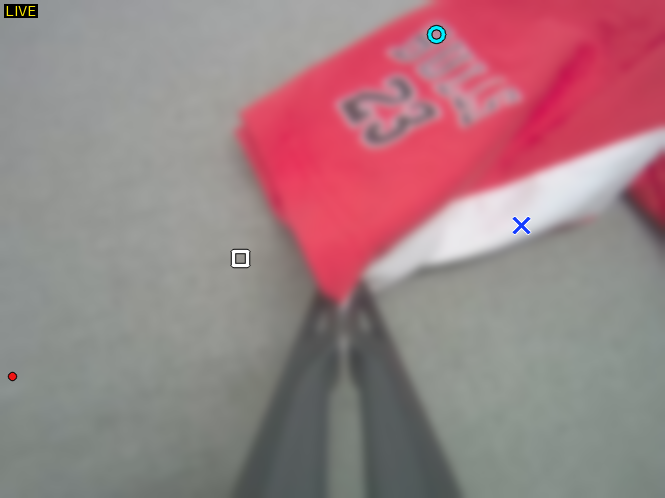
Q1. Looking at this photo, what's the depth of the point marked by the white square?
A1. The camera is 0.132 m from the point marked by the white square.

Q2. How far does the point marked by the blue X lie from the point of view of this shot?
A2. It's roughly 0.135 m from the lens.

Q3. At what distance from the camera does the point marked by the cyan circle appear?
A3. Close to 0.150 m.

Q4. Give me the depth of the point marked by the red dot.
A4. Estimated at 0.104 m.

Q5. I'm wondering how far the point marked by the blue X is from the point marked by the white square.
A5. They're about 0.113 m apart.

